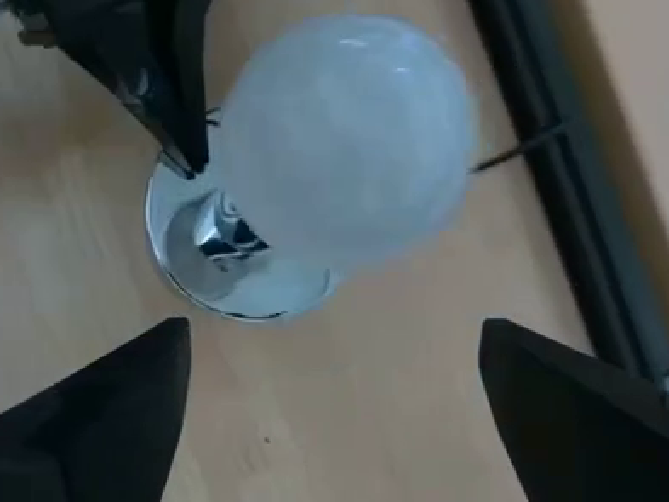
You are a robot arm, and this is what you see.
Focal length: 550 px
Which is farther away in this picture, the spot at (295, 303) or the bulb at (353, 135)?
the spot at (295, 303)
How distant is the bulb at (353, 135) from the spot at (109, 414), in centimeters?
7 cm
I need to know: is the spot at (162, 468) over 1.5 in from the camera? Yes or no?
yes
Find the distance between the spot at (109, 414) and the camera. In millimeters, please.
68 mm
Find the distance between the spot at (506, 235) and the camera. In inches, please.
11 in
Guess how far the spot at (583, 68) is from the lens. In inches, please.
13 in
